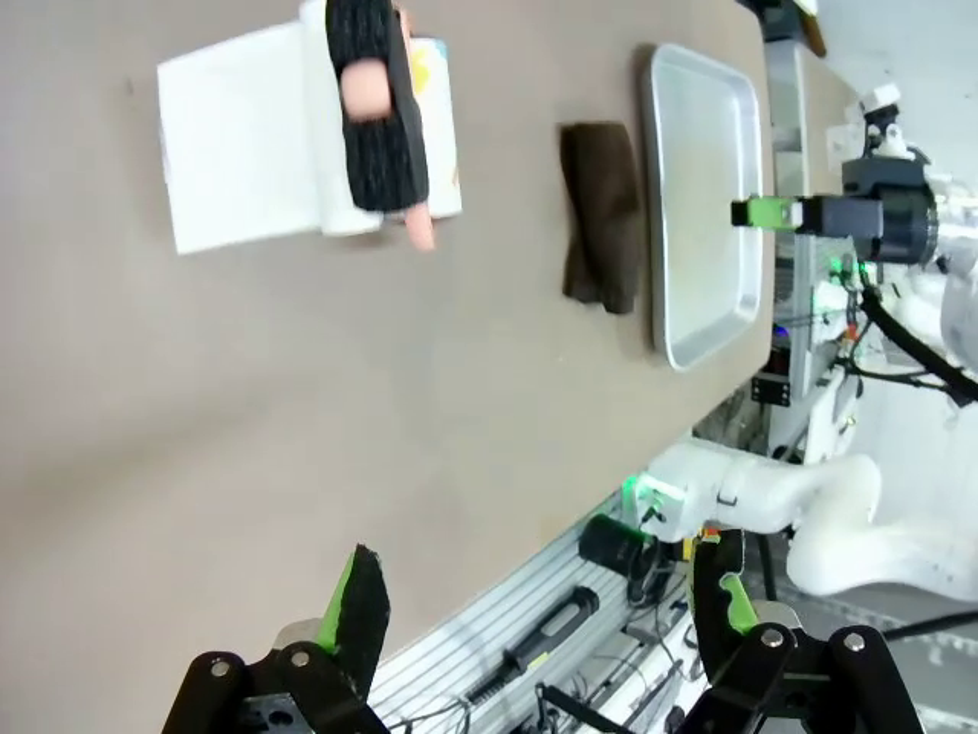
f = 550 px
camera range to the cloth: 18 inches
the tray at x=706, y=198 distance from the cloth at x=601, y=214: 10 inches
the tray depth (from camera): 25 inches
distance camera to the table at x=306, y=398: 13 inches
